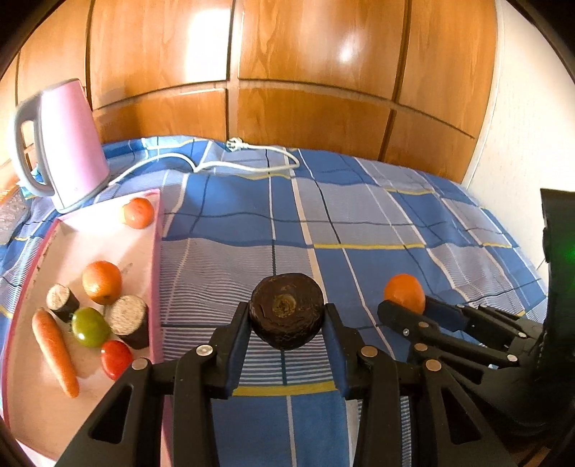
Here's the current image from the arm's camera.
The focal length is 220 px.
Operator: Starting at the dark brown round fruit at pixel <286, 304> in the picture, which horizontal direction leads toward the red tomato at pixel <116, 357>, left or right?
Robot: left
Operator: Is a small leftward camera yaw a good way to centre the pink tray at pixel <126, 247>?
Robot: yes
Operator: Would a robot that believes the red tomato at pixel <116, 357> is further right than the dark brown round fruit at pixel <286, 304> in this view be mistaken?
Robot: yes
